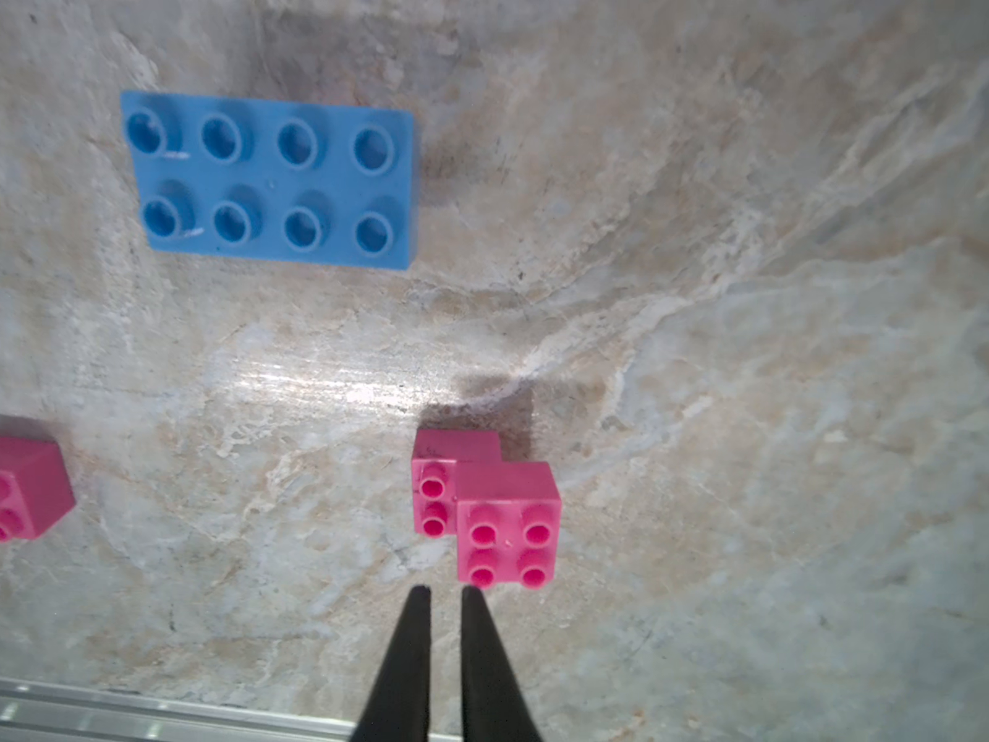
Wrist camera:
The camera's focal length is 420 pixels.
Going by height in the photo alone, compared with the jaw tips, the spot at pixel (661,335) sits higher.
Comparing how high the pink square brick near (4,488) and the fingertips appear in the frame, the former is higher.
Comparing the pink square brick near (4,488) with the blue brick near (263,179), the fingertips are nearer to the blue brick.
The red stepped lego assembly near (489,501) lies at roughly 12 centimeters from the camera.
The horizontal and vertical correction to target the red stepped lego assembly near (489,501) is 1 centimeter to the right and 0 centimeters up.
